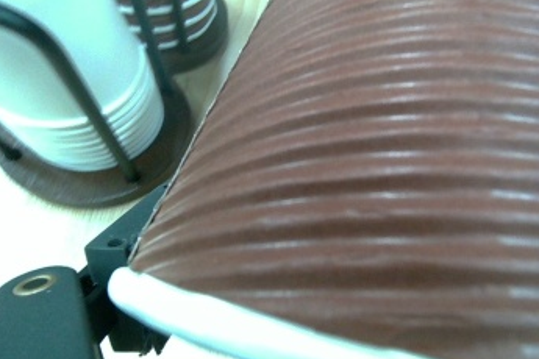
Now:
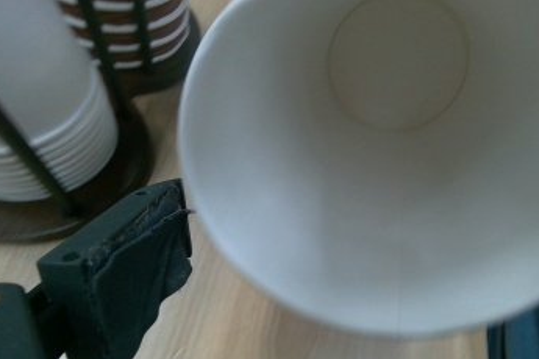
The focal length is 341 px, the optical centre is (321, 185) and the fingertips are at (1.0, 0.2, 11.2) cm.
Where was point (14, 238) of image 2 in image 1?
[89, 202]
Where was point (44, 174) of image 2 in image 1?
[112, 142]
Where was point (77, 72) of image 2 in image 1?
[129, 51]
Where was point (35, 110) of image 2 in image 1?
[98, 83]
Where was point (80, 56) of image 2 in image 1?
[131, 40]
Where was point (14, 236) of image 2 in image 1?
[89, 200]
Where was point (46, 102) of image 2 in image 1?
[108, 77]
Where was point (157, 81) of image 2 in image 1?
[192, 59]
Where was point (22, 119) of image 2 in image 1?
[94, 90]
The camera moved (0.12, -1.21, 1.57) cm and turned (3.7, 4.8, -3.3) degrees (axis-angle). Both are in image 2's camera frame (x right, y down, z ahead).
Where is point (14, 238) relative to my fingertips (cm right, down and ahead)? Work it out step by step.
Match in image 1: (89, 202)
Lens distortion: small
Corrected for the turn = (89, 202) rotated by (-3.7, -4.8, 3.3) degrees = (42, 211)
Disparity in x = 42 - 14 = 28 px
Pixels from centre = 42 - 321 = -279 px
Depth = (focal length × move right - pixels from centre × move ahead) / disparity = (341 × 0.12 - (-279) × 1.57) / 28 = (40.92 - (-438.03)) / 28 = 478.95 / 28 = 17.1 cm
Right of the camera ≈ -15.6 cm
Down from the camera ≈ 2.6 cm
From the fingertips = (right, down, depth) - fingertips = (-15.6, 2.6, 17.1) - (1.0, 0.2, 11.2) = (-16.6, 2.4, 5.9) cm
Would the fingertips close on that exact spot? no
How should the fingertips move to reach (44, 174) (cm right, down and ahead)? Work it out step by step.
Match in image 1: (112, 142)
Lens distortion: small
Corrected for the turn = (112, 142) rotated by (-3.7, -4.8, 3.3) degrees = (75, 149)
Disparity in x = 75 - 44 = 31 px
Pixels from centre = 75 - 321 = -246 px
Depth = (focal length × move right - pixels from centre × move ahead) / disparity = (341 × 0.12 - (-246) × 1.57) / 31 = (40.92 - (-386.22)) / 31 = 427.14 / 31 = 13.8 cm
Right of the camera ≈ -11.4 cm
Down from the camera ≈ -0.5 cm
From the fingertips = (right, down, depth) - fingertips = (-11.4, -0.5, 13.8) - (1.0, 0.2, 11.2) = (-12.4, -0.7, 2.6) cm
Would the fingertips close on that exact spot? no
